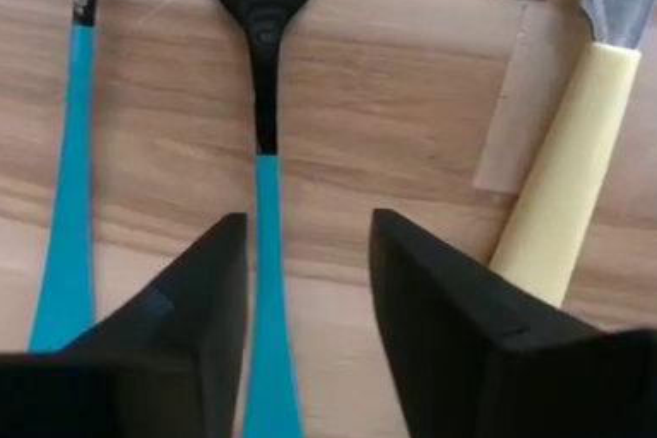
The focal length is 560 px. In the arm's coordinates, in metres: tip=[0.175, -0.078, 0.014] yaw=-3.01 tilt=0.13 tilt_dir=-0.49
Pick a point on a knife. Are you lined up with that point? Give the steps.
Knife: pixel (585, 86)
Where the gripper would land: (312, 187)
Gap right in the picture ≈ 0.057 m
Gap up in the picture ≈ 0.027 m
Picture right, in the arm's axes = (cos(yaw), sin(yaw)) = (cos(-3.01), sin(-3.01)) = (-0.991, -0.131)
Picture up, in the arm's axes = (-sin(yaw), cos(yaw)) = (0.131, -0.991)
Move = gap right × picture right + gap up × picture up = 0.057 × (-0.991, -0.131) + 0.027 × (0.131, -0.991) = (-0.053, -0.034) m
Target = tip + move = (0.175, -0.078) + (-0.053, -0.034) = (0.122, -0.112) m
Length of the move = √((-0.053)² + (-0.034)²) = 0.063 m
Lined up (within 0.02 m)? 0.063 ≥ 0.02, so no
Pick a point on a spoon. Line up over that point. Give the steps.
Spoon: pixel (76, 86)
Where the gripper would land: (312, 187)
Gap right in the picture ≈ -0.054 m
Gap up in the picture ≈ 0.025 m
Picture right, in the arm's axes = (cos(yaw), sin(yaw)) = (cos(-3.01), sin(-3.01)) = (-0.991, -0.131)
Picture up, in the arm's axes = (-sin(yaw), cos(yaw)) = (0.131, -0.991)
Move = gap right × picture right + gap up × picture up = -0.054 × (-0.991, -0.131) + 0.025 × (0.131, -0.991) = (0.057, -0.018) m
Target = tip + move = (0.175, -0.078) + (0.057, -0.018) = (0.232, -0.096) m
Length of the move = √(0.057² + (-0.018)²) = 0.060 m
Lined up before the move (within 0.02 m)? 0.060 ≥ 0.02, so no
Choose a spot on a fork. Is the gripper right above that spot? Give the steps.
Fork: pixel (264, 17)
Where the gripper would land: (312, 187)
Gap right in the picture ≈ -0.012 m
Gap up in the picture ≈ 0.041 m
Picture right, in the arm's axes = (cos(yaw), sin(yaw)) = (cos(-3.01), sin(-3.01)) = (-0.991, -0.131)
Picture up, in the arm's axes = (-sin(yaw), cos(yaw)) = (0.131, -0.991)
Move = gap right × picture right + gap up × picture up = -0.012 × (-0.991, -0.131) + 0.041 × (0.131, -0.991) = (0.017, -0.039) m
Target = tip + move = (0.175, -0.078) + (0.017, -0.039) = (0.192, -0.117) m
Length of the move = √(0.017² + (-0.039)²) = 0.043 m
Lined up (within 0.02 m)? 0.043 ≥ 0.02, so no
